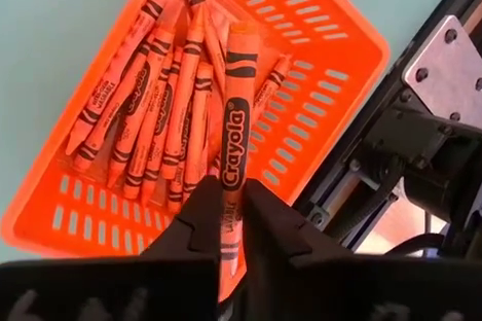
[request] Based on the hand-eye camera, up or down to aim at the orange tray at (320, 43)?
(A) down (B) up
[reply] B
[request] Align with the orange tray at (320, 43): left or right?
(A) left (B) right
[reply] B
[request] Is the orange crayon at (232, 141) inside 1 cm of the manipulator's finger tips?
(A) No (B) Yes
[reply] A
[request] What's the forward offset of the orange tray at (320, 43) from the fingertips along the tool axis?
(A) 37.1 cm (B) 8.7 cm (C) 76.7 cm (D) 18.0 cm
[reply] B
